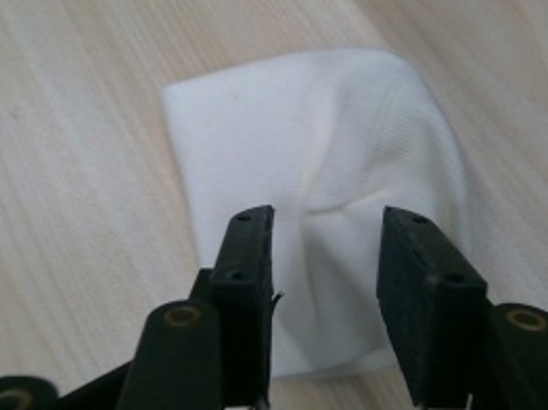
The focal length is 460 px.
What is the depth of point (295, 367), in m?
0.13
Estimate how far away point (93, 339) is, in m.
0.13
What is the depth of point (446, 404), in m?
0.07
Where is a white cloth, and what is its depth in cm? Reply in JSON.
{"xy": [264, 141], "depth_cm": 11.7}
